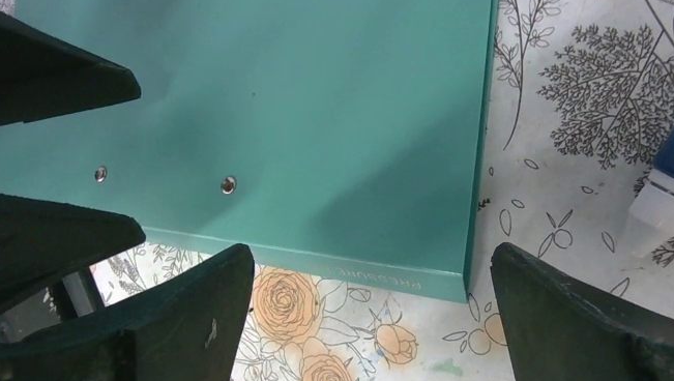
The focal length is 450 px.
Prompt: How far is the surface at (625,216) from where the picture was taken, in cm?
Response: 14.6 cm from the camera.

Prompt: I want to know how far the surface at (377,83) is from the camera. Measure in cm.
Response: The camera is 18.0 cm from the surface at (377,83).

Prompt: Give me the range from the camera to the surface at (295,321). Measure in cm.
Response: 20.9 cm.

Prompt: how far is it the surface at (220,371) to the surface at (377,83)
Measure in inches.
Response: Looks like 4.7 in.

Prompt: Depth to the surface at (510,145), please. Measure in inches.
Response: It's about 6.5 in away.

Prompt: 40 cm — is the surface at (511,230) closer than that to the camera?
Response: yep

